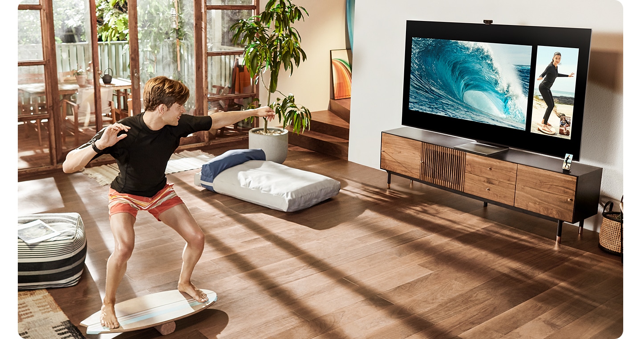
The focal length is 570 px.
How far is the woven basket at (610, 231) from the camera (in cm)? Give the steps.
Edges: (611, 201), (610, 253)
True size ~ 36.2 cm
Size in the image = sqrt((611 - 610)**2 + (253 - 201)**2) = 52 px
Distance from the camera = focal length * true size / size in the image = 570 * 36.2 / 52 = 396.8 cm
